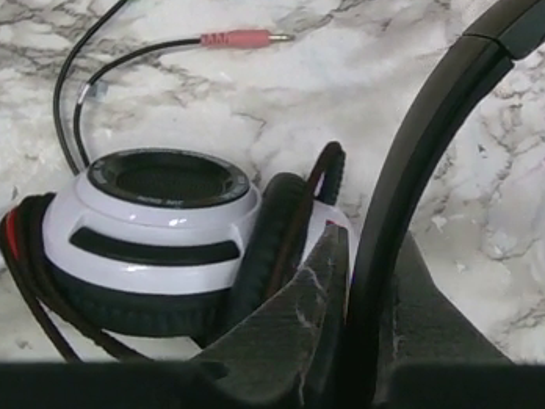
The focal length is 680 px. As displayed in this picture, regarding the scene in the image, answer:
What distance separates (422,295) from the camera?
0.322 feet

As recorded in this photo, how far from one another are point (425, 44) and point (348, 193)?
3.59 inches

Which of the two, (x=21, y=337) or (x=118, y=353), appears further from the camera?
(x=21, y=337)

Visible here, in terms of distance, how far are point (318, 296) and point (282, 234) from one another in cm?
17.6

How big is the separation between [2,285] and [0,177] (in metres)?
0.05

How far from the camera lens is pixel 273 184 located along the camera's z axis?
11.78 inches

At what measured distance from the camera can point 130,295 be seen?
0.27 metres

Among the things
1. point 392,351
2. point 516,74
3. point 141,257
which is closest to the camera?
point 392,351

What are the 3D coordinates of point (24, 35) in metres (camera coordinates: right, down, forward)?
(-0.122, -0.085, 0.363)

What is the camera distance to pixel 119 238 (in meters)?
0.28

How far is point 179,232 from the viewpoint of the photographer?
27.5 centimetres

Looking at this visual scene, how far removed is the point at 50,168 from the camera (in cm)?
36.7

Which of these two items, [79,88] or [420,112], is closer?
[420,112]

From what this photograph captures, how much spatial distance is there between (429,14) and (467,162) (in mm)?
83

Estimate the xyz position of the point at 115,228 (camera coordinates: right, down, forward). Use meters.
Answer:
(-0.058, 0.008, 0.275)

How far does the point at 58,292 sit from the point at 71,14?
5.99 inches

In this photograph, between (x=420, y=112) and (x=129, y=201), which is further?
(x=129, y=201)

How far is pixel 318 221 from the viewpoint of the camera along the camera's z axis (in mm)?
287

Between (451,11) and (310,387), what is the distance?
12.96 inches

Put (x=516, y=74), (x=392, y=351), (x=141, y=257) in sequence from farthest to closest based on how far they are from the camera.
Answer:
(x=516, y=74)
(x=141, y=257)
(x=392, y=351)

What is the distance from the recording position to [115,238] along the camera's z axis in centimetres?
27.6

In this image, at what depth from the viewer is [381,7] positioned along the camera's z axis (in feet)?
1.17

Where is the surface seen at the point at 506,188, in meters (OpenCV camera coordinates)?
(0.130, -0.008, 0.362)
